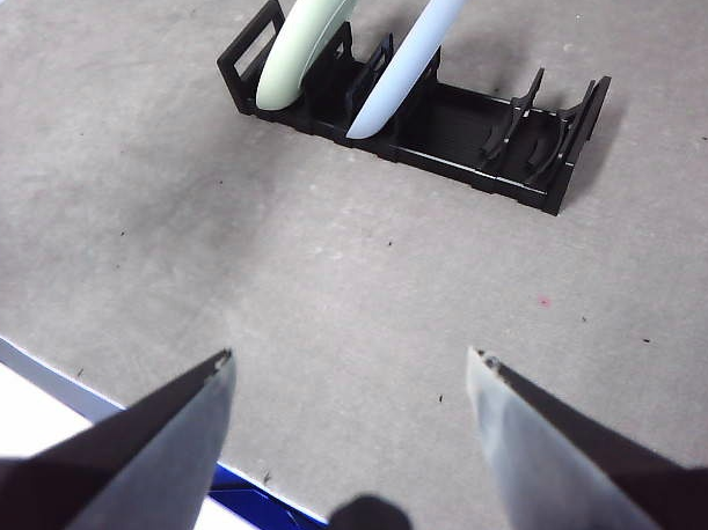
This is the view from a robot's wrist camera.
In the depth comparison of the rack at (474,130) and the point at (700,394), the closer one is the point at (700,394).
Comparing the point at (377,303) with the point at (628,10), the nearer to the camera is the point at (377,303).
In camera coordinates, the point at (158,86) has a depth of 0.689 metres.
Measured from the camera, the point at (534,140) is 0.557 metres away.
The point at (7,226) is at a depth of 0.613 metres.
